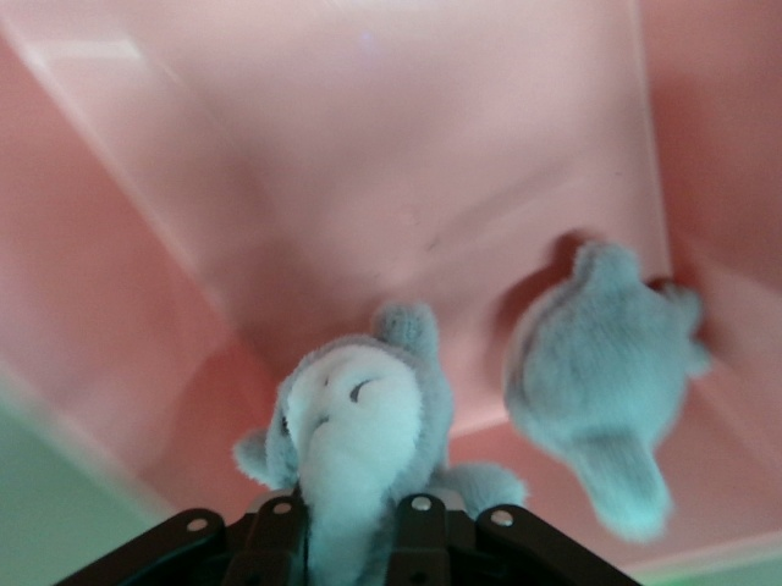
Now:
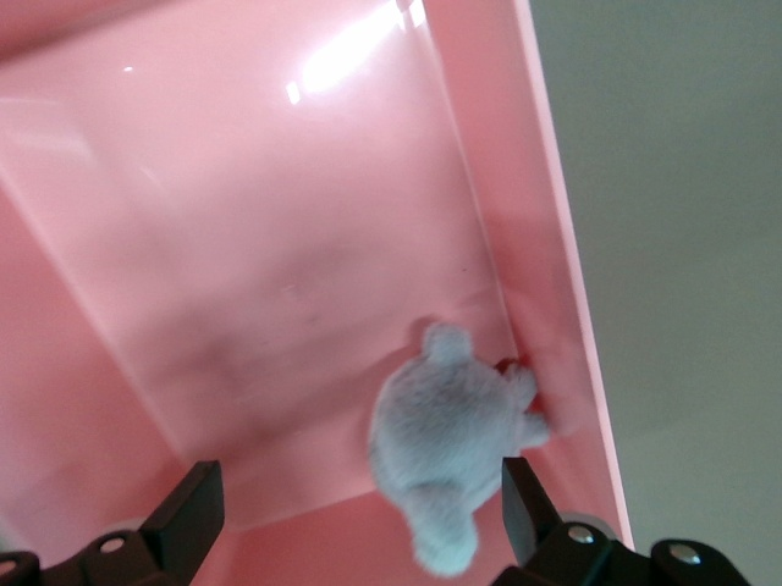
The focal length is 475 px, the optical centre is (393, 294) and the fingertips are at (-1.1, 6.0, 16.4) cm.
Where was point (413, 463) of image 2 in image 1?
[584, 411]
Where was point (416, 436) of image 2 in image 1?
[587, 380]
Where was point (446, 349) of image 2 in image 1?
[610, 275]
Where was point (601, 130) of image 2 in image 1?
out of view
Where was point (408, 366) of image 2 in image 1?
[559, 295]
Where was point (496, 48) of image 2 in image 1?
out of view
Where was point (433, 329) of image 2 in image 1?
[589, 249]
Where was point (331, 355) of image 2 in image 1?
[454, 284]
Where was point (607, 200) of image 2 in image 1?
out of view
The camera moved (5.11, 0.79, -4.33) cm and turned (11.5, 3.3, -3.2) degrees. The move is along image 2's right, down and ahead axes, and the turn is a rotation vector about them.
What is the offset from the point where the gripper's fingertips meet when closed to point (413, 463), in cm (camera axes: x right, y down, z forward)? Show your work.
In image 1: (584, 411)
Lens distortion: small
Without the rotation = (584, 411) rotated by (-11.5, -3.3, 3.2) degrees = (556, 526)
Parallax in x = 556 − 413 = 143 px
Pixels from centre = 556 − 393 = 163 px
Depth = (focal length × move right − pixels from centre × move ahead) ÷ parallax = (475 × 5.11 − 163 × (-4.33)) ÷ 143 = (2427.25 − (-705.79)) ÷ 143 = 3133.04 ÷ 143 = 21.9 cm
Right of the camera = (x − centre x) × depth ÷ focal length = (413 − 393) × 21.9 ÷ 475 = 0.9 cm
Down from the camera = (y − centre y) × depth ÷ focal length = (463 − 294) × 21.9 ÷ 475 = 7.8 cm
Offset = (right, down, depth) − fingertips = (0.9, 7.8, 21.9) − (-1.1, 6.0, 16.4) = (2.0, 1.8, 5.5) cm
If I closed now, would that point be between the fingertips? no
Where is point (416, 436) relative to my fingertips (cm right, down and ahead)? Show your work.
In image 1: (587, 380)
Lens distortion: small
Without the rotation = (587, 380) rotated by (-11.5, -3.3, 3.2) degrees = (558, 491)
Parallax in x = 558 − 416 = 142 px
Pixels from centre = 558 − 393 = 165 px
Depth = (focal length × move right − pixels from centre × move ahead) ÷ parallax = (475 × 5.11 − 165 × (-4.33)) ÷ 142 = (2427.25 − (-714.45)) ÷ 142 = 3141.7 ÷ 142 = 22.1 cm
Right of the camera = (x − centre x) × depth ÷ focal length = (416 − 393) × 22.1 ÷ 475 = 1.1 cm
Down from the camera = (y − centre y) × depth ÷ focal length = (436 − 294) × 22.1 ÷ 475 = 6.6 cm
Offset = (right, down, depth) − fingertips = (1.1, 6.6, 22.1) − (-1.1, 6.0, 16.4) = (2.2, 0.6, 5.7) cm
If I closed now, would that point be between the fingertips? no
